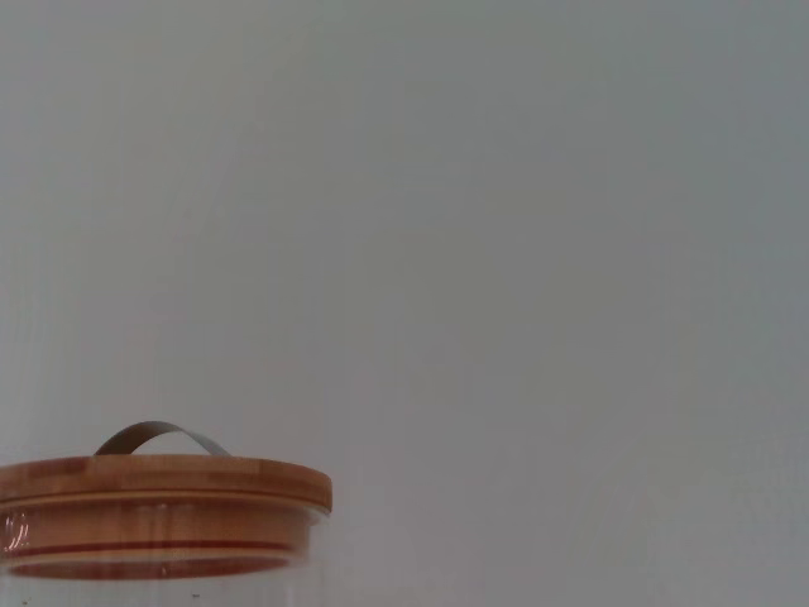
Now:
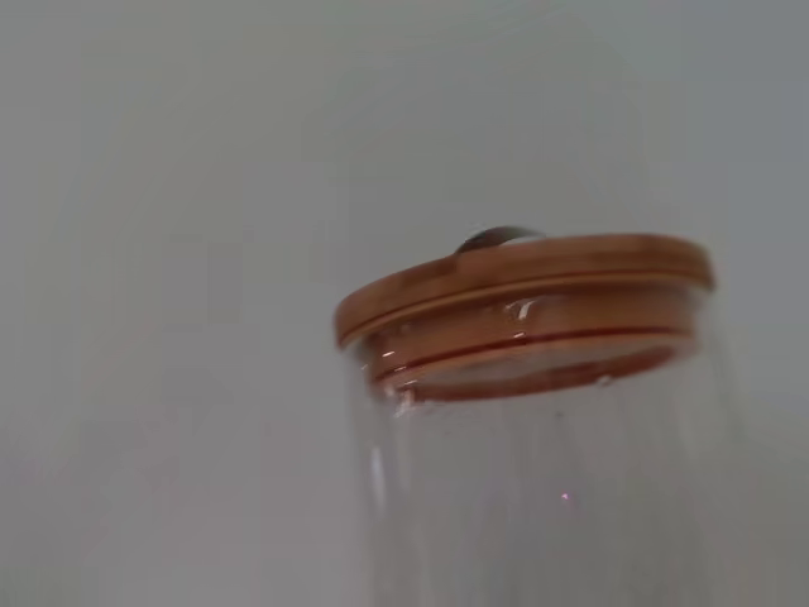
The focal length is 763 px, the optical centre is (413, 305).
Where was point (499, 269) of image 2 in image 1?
[124, 477]
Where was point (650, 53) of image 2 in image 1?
[334, 287]
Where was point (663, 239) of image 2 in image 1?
[285, 465]
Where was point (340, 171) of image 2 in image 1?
[33, 326]
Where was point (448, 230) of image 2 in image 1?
[129, 405]
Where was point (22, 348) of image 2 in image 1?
out of view
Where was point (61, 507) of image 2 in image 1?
out of view
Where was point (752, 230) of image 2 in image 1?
[392, 453]
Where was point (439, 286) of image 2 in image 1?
[64, 483]
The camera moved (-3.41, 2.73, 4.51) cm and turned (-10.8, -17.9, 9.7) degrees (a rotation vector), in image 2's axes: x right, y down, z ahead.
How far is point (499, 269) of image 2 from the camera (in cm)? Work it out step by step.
Match in image 1: (124, 477)
Lens distortion: small
Without the rotation = (124, 477) rotated by (10.8, 17.9, -9.7) degrees = (397, 347)
Parallax in x = 397 - 499 = -102 px
Pixels from centre = 397 - 413 = -16 px
Depth = (focal length × move right - pixels from centre × move ahead) / parallax = (763 × (-3.41) - (-16) × 4.51) / (-102) = (-2601.83 - (-72.16)) / (-102) = -2529.67 / (-102) = 24.8 cm
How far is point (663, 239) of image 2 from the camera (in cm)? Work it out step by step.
Match in image 1: (285, 465)
Lens distortion: small
Without the rotation = (285, 465) rotated by (10.8, 17.9, -9.7) degrees = (541, 317)
Parallax in x = 541 - 663 = -122 px
Pixels from centre = 541 - 413 = 128 px
Depth = (focal length × move right - pixels from centre × move ahead) / parallax = (763 × (-3.41) - 128 × 4.51) / (-122) = (-2601.83 - 577.28) / (-122) = -3179.11 / (-122) = 26.1 cm
